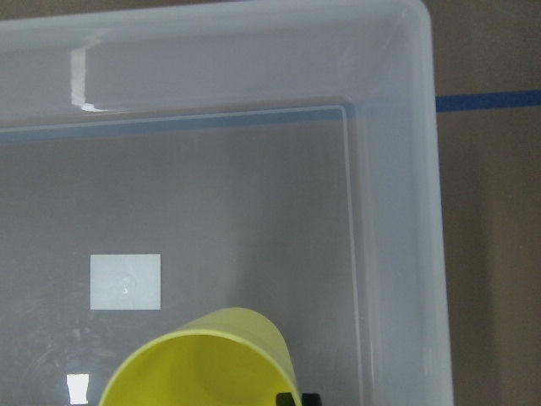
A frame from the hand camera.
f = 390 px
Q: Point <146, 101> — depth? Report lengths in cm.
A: 23.9 centimetres
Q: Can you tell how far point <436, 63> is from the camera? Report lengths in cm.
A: 25.0 centimetres
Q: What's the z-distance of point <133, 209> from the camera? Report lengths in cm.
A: 25.2 centimetres
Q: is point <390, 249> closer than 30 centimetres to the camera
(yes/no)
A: yes
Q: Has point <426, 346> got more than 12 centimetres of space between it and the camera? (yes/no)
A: yes
